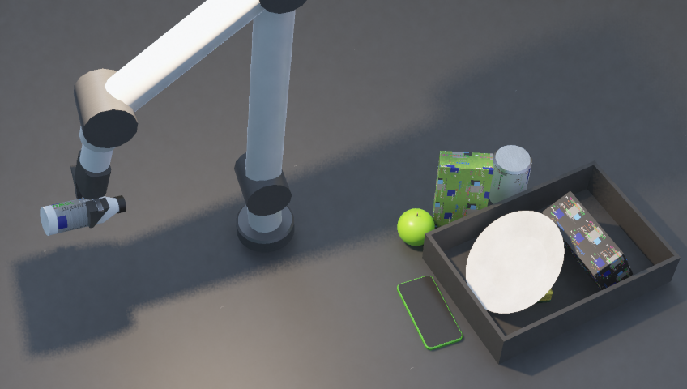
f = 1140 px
distance from camera to the plate near [515, 261] (meters): 2.1
point-to-point distance the plate near [515, 261]–the bottle near [75, 214] (meters): 0.8
line length the spot at [241, 10] to the box near [588, 242] (meters): 0.8
real distance the spot at [648, 1] to the spot at [477, 288] (meters): 0.9
